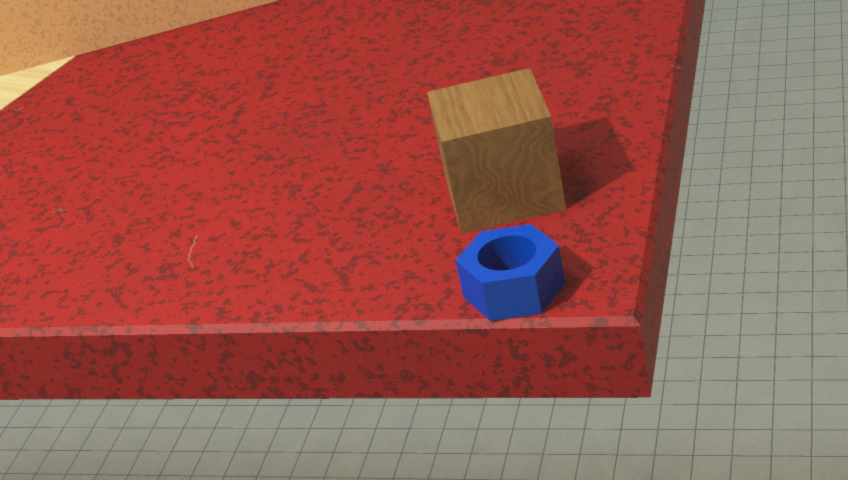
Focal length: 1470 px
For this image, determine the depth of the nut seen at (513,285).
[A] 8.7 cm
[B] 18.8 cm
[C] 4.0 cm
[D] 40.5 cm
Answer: D
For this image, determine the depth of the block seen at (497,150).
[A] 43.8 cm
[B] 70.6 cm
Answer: A
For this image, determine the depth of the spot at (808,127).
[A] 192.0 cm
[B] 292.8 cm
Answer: A
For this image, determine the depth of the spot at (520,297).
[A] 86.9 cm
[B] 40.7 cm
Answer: B
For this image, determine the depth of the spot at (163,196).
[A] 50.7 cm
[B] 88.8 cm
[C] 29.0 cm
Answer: A
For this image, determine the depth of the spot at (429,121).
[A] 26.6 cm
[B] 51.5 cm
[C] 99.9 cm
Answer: B
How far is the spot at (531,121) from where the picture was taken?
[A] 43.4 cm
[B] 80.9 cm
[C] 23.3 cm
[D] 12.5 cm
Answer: A
